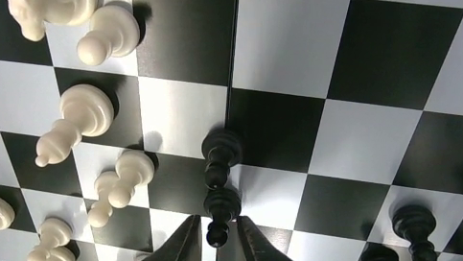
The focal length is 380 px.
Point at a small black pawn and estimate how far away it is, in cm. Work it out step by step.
Pixel: (413, 221)
Opposite edges: (403, 207), (436, 260)
Size in the image = √((436 − 403)² + (260 − 207)²) = 62 px
Real size ≈ 2.3 cm
Distance = focal length × real size ÷ size in the image = 380 × 2.3 ÷ 62 = 14.1 cm
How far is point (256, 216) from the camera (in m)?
0.163
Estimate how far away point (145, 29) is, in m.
0.120
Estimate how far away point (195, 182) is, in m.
0.156
